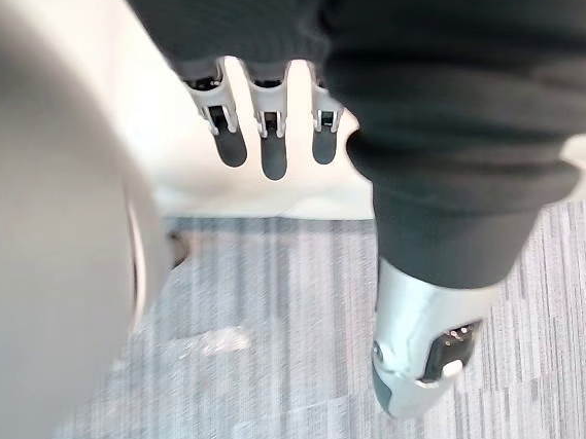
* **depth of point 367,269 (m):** 0.664
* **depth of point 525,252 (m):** 0.843
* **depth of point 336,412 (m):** 0.599
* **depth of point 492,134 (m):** 0.059
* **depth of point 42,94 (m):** 0.182
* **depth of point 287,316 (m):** 0.592
